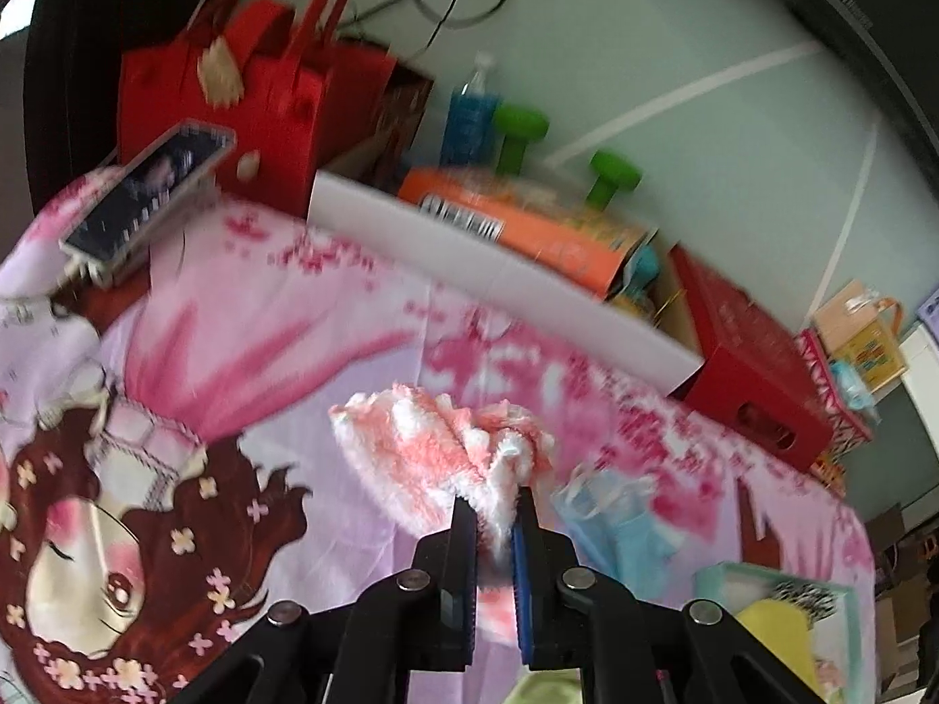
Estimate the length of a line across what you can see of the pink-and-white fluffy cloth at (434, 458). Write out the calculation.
True size: about 4.3 cm
Endpoints: (410, 532), (452, 406)
Apparent size = sqrt((452 - 410)^2 + (532 - 406)^2) = 133 px
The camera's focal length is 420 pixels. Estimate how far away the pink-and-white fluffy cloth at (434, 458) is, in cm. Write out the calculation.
Depth = focal length * true size / apparent size = 420 * 4.3 / 133 = 13.6 cm
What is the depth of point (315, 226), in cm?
32.7
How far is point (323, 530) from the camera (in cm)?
18.5
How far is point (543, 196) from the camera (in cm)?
43.5
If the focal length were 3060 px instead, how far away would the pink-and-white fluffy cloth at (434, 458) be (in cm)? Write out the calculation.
Depth = focal length * true size / apparent size = 3060 * 4.3 / 133 = 98.9 cm
